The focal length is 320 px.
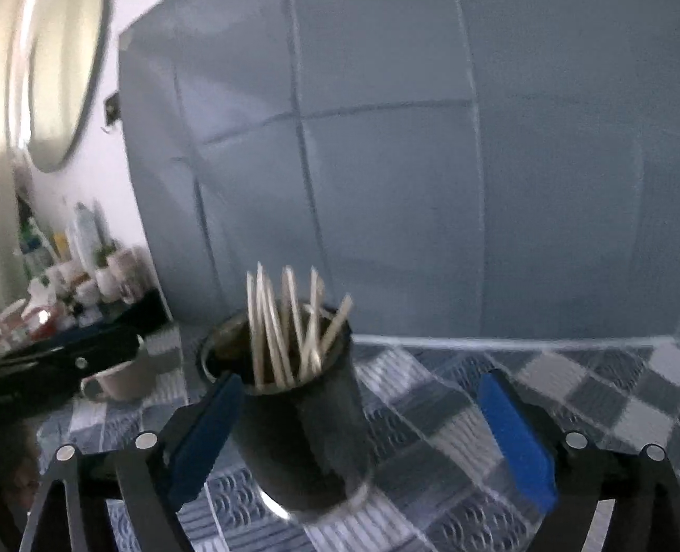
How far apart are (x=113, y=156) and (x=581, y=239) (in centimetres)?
80.6

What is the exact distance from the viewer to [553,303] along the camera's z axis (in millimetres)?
352

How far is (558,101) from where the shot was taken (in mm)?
255

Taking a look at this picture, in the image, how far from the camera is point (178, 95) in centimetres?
40.6

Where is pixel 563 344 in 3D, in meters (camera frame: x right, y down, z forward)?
(0.313, 0.094, 0.367)

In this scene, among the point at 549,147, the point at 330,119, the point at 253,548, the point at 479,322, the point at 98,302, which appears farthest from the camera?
the point at 98,302

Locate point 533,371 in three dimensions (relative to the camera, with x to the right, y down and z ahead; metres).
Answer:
(0.245, 0.121, 0.345)

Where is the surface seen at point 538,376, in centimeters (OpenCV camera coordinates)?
(24.8, 12.5, 33.4)

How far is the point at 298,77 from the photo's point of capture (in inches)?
13.55

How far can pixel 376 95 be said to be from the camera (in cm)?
32.5

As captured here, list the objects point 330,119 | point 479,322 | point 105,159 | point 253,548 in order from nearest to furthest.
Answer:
point 253,548
point 330,119
point 479,322
point 105,159

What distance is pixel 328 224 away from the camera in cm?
41.2

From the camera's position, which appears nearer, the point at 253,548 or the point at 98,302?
the point at 253,548

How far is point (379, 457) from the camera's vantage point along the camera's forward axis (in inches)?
11.11

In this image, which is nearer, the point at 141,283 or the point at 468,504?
the point at 468,504

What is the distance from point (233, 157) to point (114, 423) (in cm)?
41.7

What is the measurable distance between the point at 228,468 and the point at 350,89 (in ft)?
1.446

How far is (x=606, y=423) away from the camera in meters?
0.237

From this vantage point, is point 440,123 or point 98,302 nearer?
point 440,123

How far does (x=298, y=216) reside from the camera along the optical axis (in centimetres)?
42.1

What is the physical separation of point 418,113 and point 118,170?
570 millimetres

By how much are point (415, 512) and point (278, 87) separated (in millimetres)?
486

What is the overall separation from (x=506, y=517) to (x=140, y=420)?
444mm
